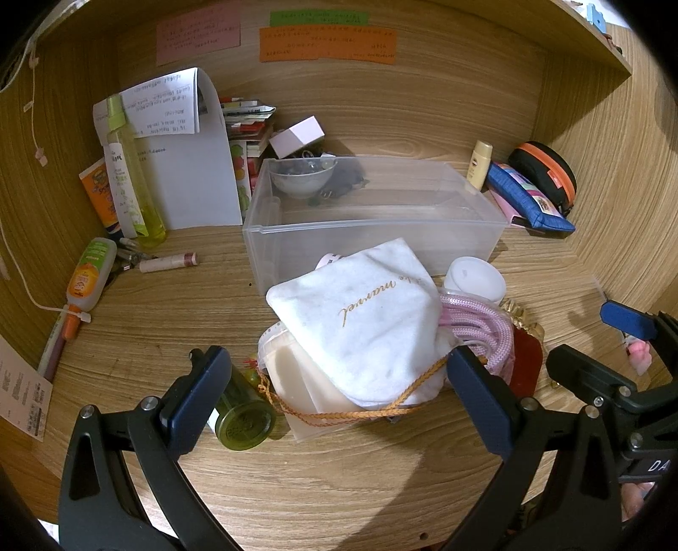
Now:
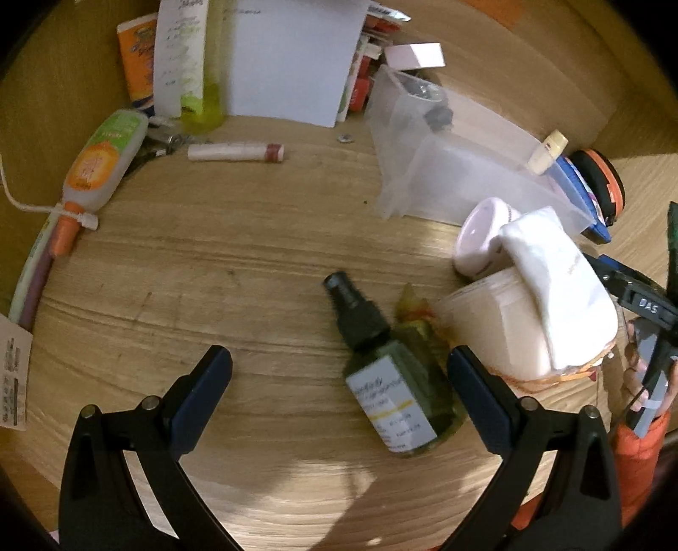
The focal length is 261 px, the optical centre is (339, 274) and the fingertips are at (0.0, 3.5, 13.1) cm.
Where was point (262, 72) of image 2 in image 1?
[180, 194]
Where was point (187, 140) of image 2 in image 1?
[141, 256]
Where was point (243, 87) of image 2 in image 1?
[173, 204]
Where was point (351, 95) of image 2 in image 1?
[251, 193]
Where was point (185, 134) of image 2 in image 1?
[140, 252]
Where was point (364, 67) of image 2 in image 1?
[252, 166]
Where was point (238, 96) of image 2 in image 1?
[172, 212]
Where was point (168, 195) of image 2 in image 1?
[130, 297]
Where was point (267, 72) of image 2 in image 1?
[183, 193]
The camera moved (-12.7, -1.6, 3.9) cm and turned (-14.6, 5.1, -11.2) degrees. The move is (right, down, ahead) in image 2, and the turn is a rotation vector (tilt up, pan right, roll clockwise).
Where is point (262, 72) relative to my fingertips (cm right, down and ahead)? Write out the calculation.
Match in image 1: (180, 194)
Lens distortion: too large to triangulate
Depth by eye ≈ 19.1 cm
Right of the camera ≈ -7.5 cm
Down from the camera ≈ -19.8 cm
Offset = (right, down, depth) − fingertips = (-7.5, -19.8, 19.1) − (0.0, 3.5, 13.1) = (-7.5, -23.3, 6.0) cm
Between the fingers? no
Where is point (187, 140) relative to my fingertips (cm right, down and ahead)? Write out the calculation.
Match in image 1: (141, 256)
Lens distortion: too large to triangulate
Depth by eye ≈ 18.7 cm
Right of the camera ≈ -14.0 cm
Down from the camera ≈ -12.4 cm
Offset = (right, down, depth) − fingertips = (-14.0, -12.4, 18.7) − (0.0, 3.5, 13.1) = (-14.0, -15.9, 5.6) cm
Between the fingers? no
